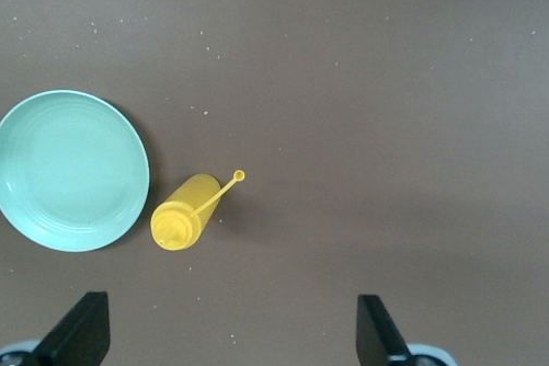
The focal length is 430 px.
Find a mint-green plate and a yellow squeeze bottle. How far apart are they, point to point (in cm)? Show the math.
Mint-green plate: at (68, 170), depth ≈ 53.0 cm
Yellow squeeze bottle: at (178, 221), depth ≈ 38.1 cm
Difference in the image plane ≈ 17.3 cm
Depth difference = 53.0 − 38.1 = 14.9 cm
Straight-line distance = √(difference in the image plane² + depth difference²) = √(17.3² + 14.9²) = 22.8 cm
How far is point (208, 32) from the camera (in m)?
0.505
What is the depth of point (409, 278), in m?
0.540
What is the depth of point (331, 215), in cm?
53.0
